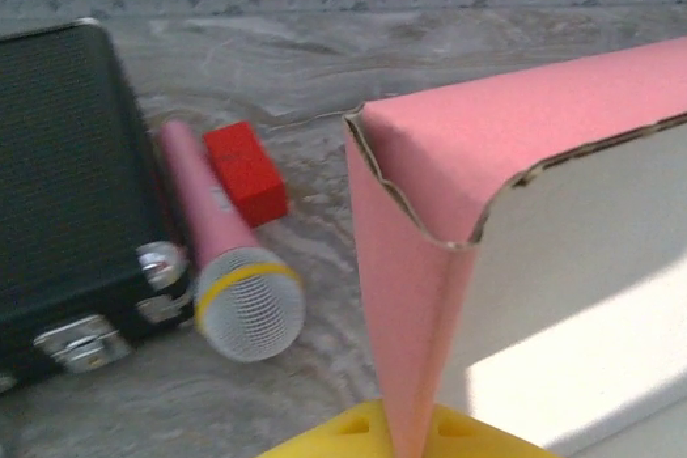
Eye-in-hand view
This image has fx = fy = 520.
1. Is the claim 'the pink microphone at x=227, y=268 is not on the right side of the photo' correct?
yes
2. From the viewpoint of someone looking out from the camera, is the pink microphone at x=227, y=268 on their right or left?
left
